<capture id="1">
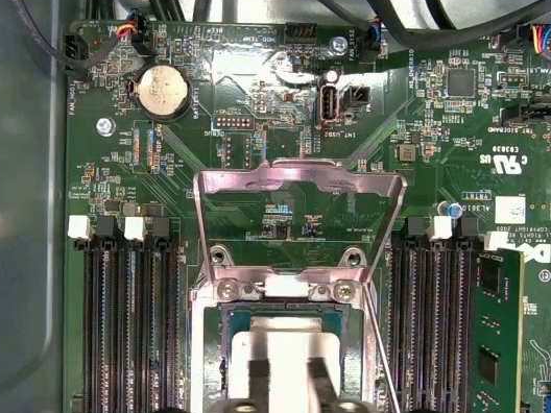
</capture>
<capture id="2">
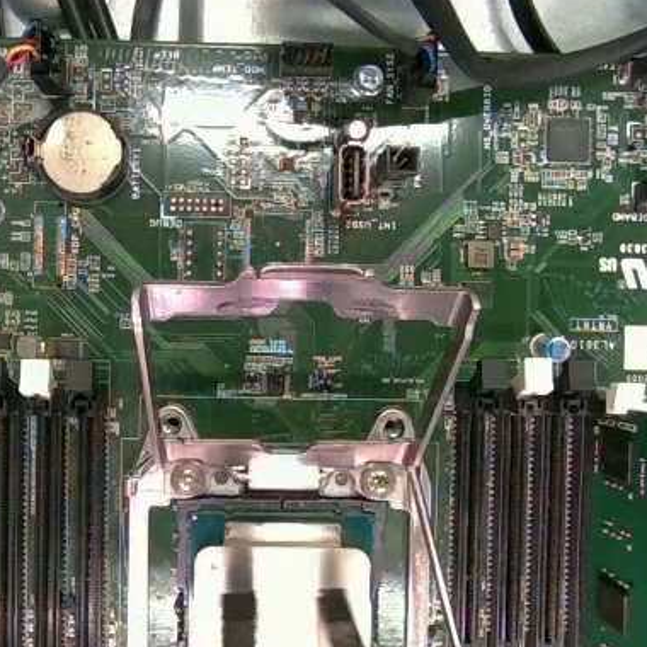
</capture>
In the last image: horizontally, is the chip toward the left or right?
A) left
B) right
B
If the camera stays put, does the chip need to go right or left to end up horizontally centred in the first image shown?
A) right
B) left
B
